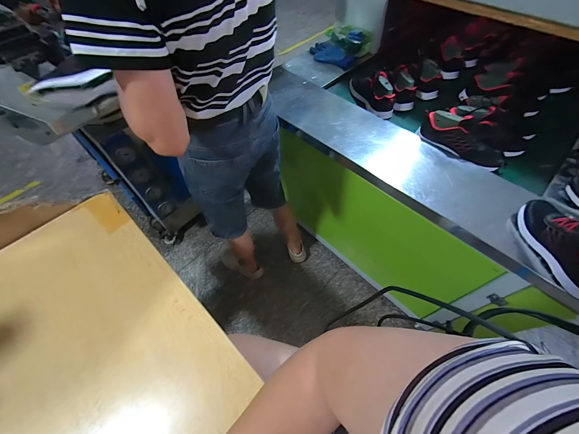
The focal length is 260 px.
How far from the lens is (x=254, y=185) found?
0.90 meters

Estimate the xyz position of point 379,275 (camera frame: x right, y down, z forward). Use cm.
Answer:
(41.5, 27.3, 120.0)

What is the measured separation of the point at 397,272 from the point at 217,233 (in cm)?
76.1

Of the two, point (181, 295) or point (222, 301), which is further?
point (222, 301)

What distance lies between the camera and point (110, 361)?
1.596ft

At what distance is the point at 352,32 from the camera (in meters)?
1.14

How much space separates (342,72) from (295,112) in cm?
32.3

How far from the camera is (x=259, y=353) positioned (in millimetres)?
582

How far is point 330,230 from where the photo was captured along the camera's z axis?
1285 millimetres

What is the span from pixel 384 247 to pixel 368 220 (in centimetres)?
14.1

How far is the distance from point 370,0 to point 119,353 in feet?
4.66

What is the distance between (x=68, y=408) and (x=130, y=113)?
50.3 centimetres

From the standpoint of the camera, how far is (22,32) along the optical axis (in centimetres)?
55.7

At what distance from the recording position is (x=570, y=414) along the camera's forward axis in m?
0.11

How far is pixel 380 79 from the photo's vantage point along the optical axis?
904mm

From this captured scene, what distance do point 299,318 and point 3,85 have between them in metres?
1.26

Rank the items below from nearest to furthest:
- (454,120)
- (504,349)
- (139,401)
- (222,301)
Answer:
(504,349), (139,401), (454,120), (222,301)

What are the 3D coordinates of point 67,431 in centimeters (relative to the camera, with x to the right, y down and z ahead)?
(-36.4, 35.2, 42.6)

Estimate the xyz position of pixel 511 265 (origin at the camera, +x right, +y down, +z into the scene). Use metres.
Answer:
(0.546, 0.120, 0.640)

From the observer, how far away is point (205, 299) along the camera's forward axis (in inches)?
51.74

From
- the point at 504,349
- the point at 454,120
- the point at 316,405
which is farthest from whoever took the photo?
the point at 454,120

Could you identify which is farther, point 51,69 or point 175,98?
point 51,69

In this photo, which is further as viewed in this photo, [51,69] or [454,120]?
[454,120]
